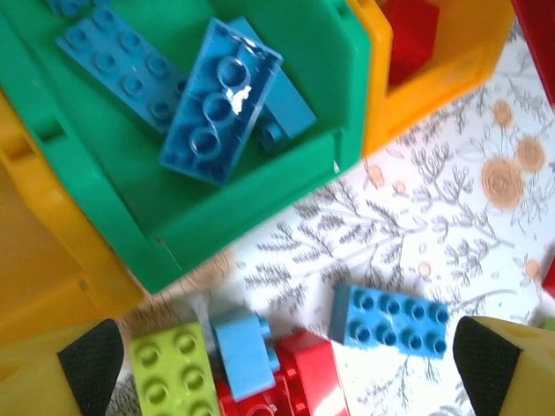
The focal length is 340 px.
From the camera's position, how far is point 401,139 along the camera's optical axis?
22.9 centimetres

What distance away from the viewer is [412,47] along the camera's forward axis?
0.202 m

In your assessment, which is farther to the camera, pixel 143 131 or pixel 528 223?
pixel 528 223

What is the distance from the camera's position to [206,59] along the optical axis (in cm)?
14.4

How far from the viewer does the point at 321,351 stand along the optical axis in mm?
159

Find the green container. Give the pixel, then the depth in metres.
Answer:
[215,216], 0.143 metres

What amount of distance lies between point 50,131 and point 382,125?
14.0cm

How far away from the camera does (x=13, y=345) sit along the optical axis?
0.249 feet

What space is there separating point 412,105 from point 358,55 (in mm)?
66

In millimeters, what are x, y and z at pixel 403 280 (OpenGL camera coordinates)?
(78, -45, -212)

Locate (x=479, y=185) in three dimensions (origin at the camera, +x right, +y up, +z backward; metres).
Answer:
(0.145, 0.016, -0.243)

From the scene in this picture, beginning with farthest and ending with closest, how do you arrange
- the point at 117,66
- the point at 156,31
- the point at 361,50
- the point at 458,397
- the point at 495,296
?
the point at 495,296, the point at 458,397, the point at 156,31, the point at 117,66, the point at 361,50

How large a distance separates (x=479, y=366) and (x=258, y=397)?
4.17 inches

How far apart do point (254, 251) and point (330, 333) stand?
0.063 metres

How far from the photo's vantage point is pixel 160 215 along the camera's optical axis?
172 millimetres

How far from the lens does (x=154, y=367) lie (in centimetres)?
14.8

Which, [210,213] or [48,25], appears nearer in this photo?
[210,213]

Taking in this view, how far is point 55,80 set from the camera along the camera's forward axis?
6.66 inches
